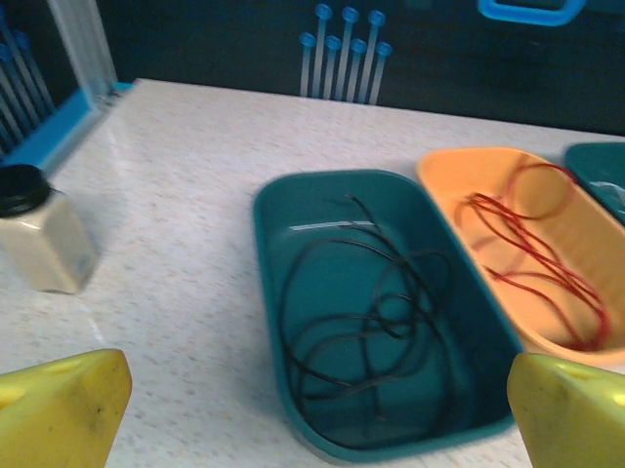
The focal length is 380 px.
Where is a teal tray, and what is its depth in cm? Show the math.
Position in the image: (268, 293)
Edges: (268, 327), (492, 295)
Span in pixels = √((492 - 268)² + (327 - 295)²) = 226 px
Real span ≈ 16.3 cm
Distance = focal length · real span / span in pixels = 380 · 16.3 / 226 = 27.4 cm
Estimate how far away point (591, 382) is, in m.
0.07
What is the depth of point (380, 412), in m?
0.27
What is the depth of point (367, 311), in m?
0.33
